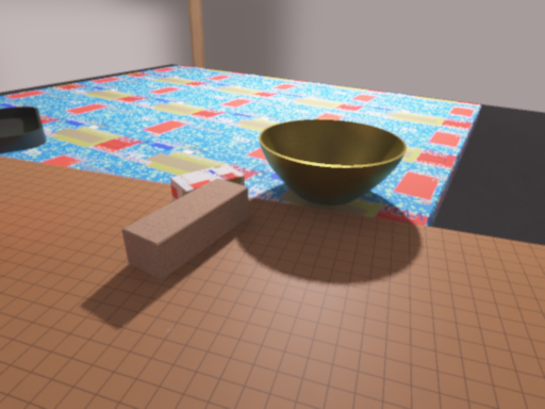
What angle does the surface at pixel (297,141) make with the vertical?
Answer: Approximately 31 deg
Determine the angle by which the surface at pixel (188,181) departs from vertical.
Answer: Approximately 90 deg
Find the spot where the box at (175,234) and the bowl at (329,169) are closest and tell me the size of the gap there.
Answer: Approximately 30 mm
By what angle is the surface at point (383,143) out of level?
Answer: Approximately 67 deg
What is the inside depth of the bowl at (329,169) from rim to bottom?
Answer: Approximately 47 mm
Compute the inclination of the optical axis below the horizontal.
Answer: Approximately 28 deg
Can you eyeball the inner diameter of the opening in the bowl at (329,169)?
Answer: Approximately 125 mm
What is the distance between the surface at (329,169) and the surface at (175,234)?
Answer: Approximately 121 mm
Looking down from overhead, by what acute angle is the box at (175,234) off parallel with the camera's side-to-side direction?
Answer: Approximately 58 deg
